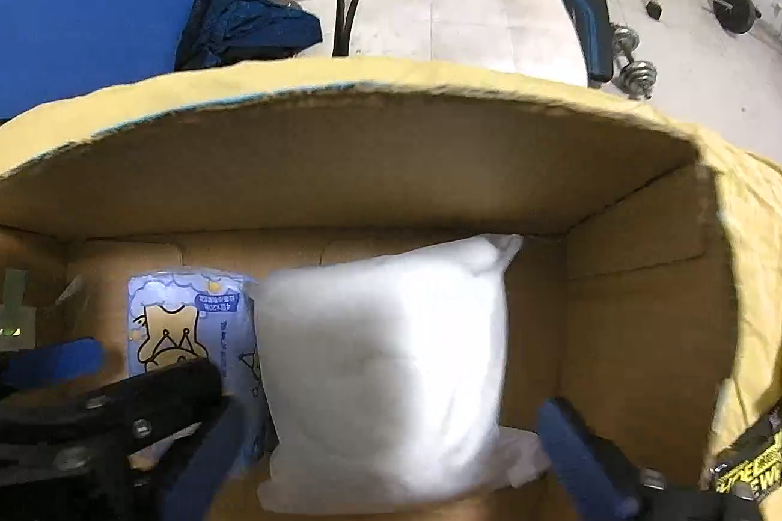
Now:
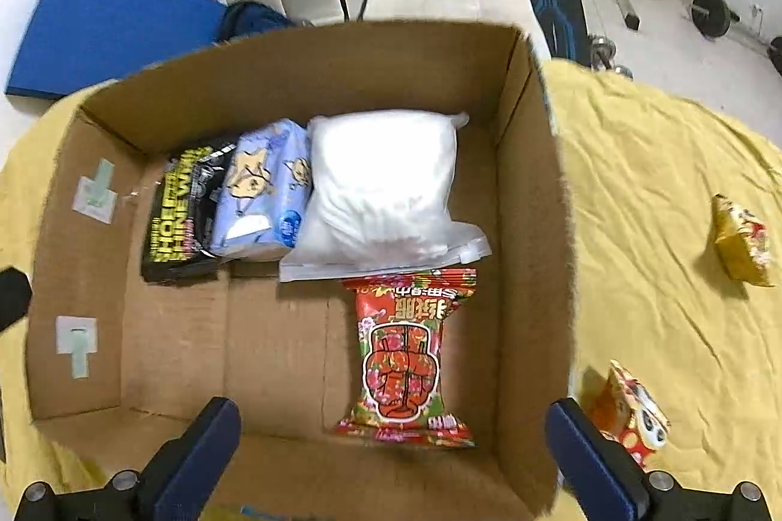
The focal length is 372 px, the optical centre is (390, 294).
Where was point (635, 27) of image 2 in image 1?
[656, 17]
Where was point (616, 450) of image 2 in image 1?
on the gripper
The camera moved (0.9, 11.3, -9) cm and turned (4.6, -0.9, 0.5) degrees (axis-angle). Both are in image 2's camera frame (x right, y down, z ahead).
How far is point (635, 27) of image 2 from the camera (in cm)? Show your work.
Match in image 1: (656, 17)
Lens distortion: too large to triangulate
Estimated depth ~ 106.0 cm
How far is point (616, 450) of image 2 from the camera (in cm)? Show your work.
Match in image 1: it moves with the camera, so can't triangulate
Estimated depth ~ 7.4 cm
